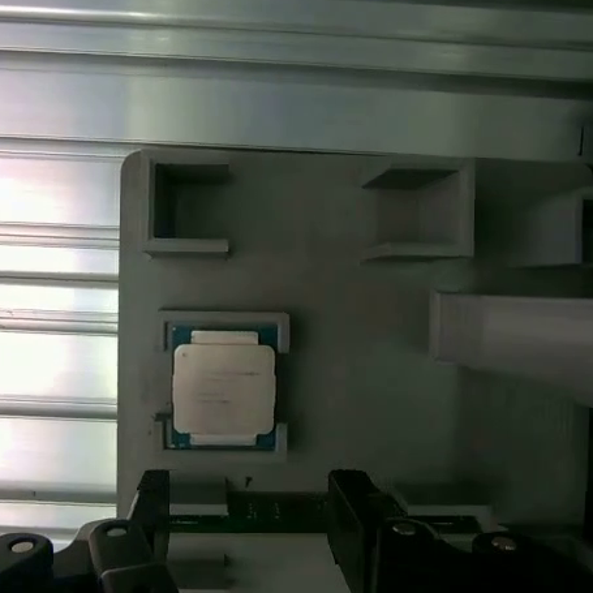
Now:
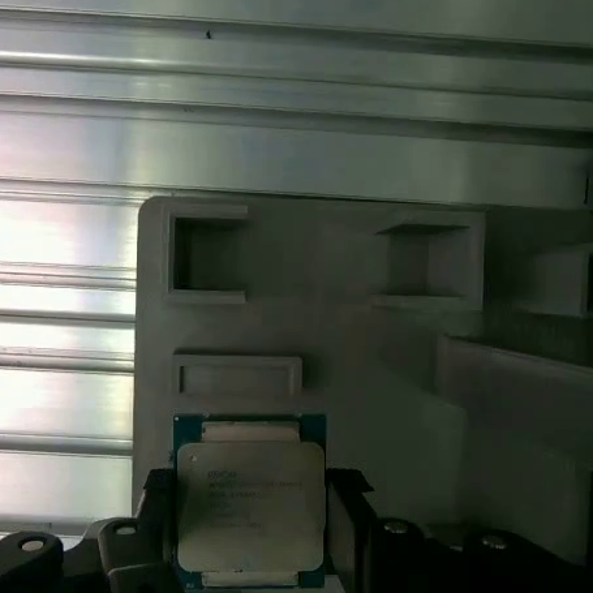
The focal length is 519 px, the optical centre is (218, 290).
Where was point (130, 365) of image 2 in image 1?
[114, 327]
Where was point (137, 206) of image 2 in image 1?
[120, 161]
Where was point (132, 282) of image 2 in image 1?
[116, 240]
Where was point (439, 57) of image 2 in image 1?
[429, 8]
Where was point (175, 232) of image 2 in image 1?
[155, 179]
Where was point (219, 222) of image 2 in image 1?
[204, 172]
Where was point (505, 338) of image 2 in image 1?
[499, 294]
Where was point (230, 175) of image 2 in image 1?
[215, 130]
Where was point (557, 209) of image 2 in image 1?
[551, 161]
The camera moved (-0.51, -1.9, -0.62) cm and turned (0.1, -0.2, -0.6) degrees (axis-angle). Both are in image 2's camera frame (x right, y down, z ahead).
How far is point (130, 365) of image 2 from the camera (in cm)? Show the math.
Same point in image 1: (114, 327)
Lens distortion: small
Corrected for the turn = (114, 327) rotated by (-0.1, 0.2, 0.6) degrees = (115, 327)
Parallax in y = 327 - 365 = -38 px
Pixels from centre = 327 - 290 = 37 px
Depth = (focal length * move down - pixels from centre * move ahead) / parallax = (519 * (-1.9) - 37 * (-0.62)) / (-38) = (-986.1 - (-22.94)) / (-38) = -963.16 / (-38) = 25.3 cm
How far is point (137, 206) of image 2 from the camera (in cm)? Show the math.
Same point in image 1: (120, 161)
Lens distortion: small
Corrected for the turn = (120, 161) rotated by (-0.1, 0.2, 0.6) degrees = (123, 161)
Parallax in y = 161 - 206 = -45 px
Pixels from centre = 161 - 290 = -129 px
Depth = (focal length * move down - pixels from centre * move ahead) / parallax = (519 * (-1.9) - (-129) * (-0.62)) / (-45) = (-986.1 - 79.98) / (-45) = -1066.08 / (-45) = 23.7 cm
